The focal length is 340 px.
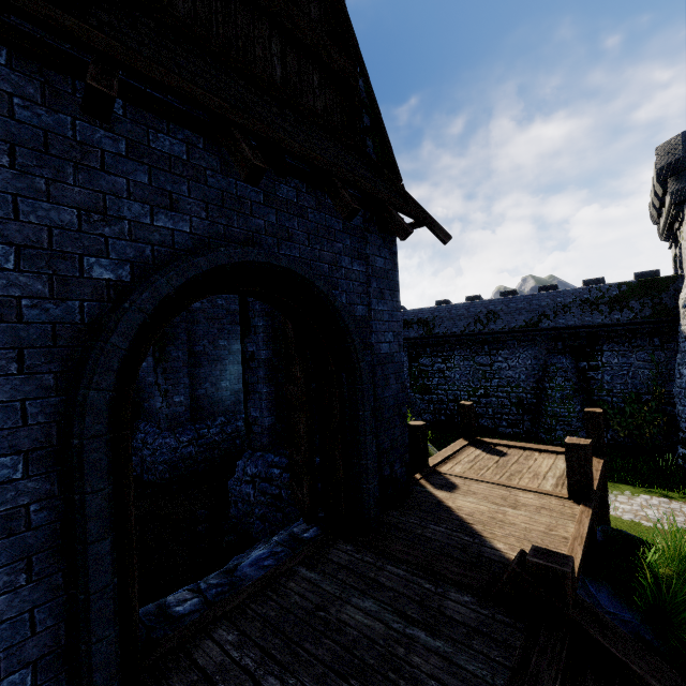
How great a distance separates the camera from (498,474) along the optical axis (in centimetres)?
736

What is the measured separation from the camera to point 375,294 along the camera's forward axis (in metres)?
5.80

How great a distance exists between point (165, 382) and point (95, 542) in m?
9.39

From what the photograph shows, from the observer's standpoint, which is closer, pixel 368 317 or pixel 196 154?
pixel 196 154

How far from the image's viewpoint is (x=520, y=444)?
9078 mm

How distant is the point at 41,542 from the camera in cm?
247

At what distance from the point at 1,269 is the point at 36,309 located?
0.32 m

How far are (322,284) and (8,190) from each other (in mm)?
2953

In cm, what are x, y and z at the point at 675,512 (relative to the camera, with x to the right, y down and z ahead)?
(1242, 634, 1280)

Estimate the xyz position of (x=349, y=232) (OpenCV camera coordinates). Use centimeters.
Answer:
(11, -175, 543)

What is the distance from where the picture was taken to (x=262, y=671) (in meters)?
2.96

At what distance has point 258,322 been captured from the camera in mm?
7652

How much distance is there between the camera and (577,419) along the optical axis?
22250 millimetres

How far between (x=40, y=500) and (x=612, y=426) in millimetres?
28115

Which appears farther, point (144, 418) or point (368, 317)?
point (144, 418)

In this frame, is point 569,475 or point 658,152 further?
point 658,152

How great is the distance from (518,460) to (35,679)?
8548 mm

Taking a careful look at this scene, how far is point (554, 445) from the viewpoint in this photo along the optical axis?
22.1 metres

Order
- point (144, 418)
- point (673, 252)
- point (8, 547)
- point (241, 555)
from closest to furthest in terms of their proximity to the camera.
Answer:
point (8, 547), point (241, 555), point (144, 418), point (673, 252)

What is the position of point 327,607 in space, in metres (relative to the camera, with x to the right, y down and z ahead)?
(-0.17, 2.81, 3.65)

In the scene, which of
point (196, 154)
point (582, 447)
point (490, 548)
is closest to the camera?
point (196, 154)

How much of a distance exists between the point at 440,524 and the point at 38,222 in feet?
19.2

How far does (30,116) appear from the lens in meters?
2.55
